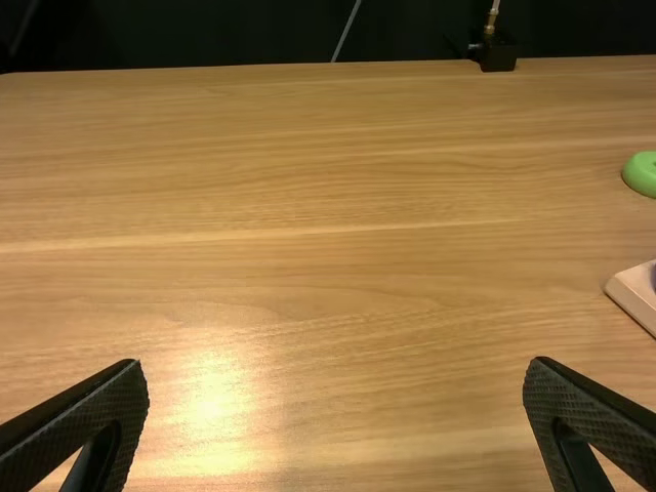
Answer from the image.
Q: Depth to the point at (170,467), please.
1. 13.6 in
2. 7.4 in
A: 2
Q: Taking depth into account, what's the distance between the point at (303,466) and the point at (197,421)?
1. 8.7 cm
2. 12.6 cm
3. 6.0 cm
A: 3
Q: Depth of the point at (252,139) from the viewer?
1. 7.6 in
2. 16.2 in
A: 2
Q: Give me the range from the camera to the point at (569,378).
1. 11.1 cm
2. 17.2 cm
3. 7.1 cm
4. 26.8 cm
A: 3
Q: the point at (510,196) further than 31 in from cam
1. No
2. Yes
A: 1
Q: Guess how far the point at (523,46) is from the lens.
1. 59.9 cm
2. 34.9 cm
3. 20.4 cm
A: 1
